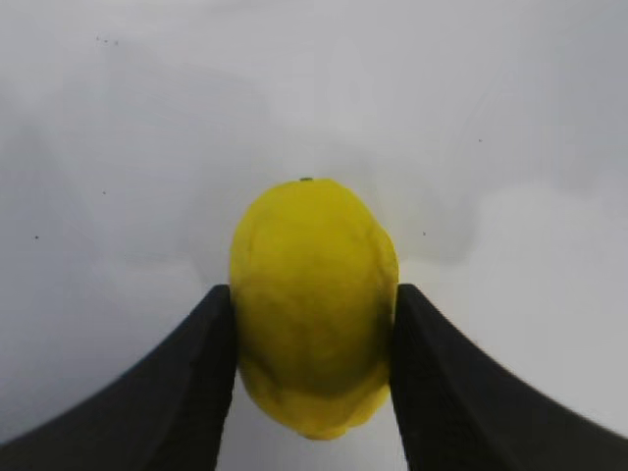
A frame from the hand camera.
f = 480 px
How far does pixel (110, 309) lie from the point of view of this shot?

I'd say 0.17 m.

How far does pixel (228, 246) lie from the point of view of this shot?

I'd say 0.16 m.

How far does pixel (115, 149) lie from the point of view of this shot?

I'd say 0.17 m.

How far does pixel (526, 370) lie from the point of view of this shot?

I'd say 0.15 m.

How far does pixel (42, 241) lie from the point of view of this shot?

I'd say 0.18 m.

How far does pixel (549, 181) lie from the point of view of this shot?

I'd say 0.14 m.

